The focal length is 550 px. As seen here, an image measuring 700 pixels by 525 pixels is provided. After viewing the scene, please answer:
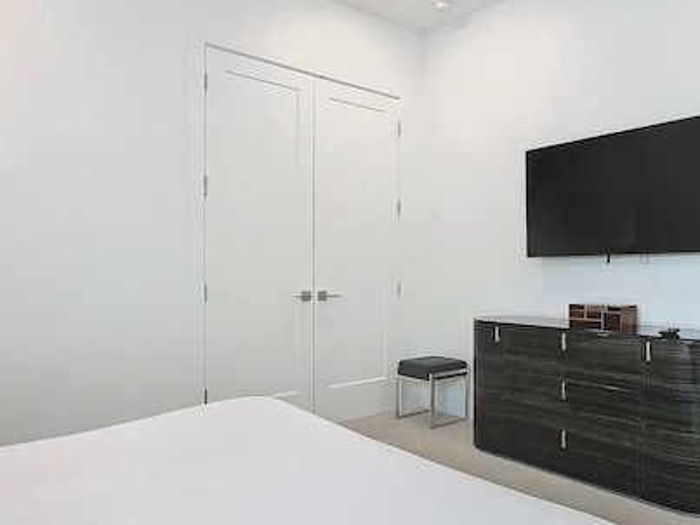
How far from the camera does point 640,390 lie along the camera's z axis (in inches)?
101

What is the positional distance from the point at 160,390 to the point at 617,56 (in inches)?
132

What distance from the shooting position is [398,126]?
4.39 metres

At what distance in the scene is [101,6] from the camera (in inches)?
123

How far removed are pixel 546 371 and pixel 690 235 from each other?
106cm

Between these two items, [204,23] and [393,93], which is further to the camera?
[393,93]

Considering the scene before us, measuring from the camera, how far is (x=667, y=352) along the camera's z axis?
245 cm

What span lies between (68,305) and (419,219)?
258 cm

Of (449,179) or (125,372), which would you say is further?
(449,179)

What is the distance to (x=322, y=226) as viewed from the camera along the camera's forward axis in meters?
3.97

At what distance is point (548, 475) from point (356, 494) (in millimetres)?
2068

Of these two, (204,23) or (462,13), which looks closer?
(204,23)

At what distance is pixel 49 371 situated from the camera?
2.91 meters

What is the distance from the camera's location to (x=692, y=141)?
275 cm

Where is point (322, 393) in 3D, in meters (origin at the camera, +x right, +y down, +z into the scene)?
(-0.18, 0.95, 3.95)

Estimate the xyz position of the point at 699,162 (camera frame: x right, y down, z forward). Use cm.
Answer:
(184, -52, 272)

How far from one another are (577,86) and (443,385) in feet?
7.84

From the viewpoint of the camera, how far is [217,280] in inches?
138

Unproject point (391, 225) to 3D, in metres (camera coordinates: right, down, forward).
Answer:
(0.35, -0.29, 4.34)

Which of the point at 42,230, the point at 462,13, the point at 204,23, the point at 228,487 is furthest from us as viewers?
the point at 462,13

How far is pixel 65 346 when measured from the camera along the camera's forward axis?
9.68 feet

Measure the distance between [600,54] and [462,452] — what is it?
2.62 metres

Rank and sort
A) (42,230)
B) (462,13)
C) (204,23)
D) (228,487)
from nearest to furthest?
(228,487)
(42,230)
(204,23)
(462,13)
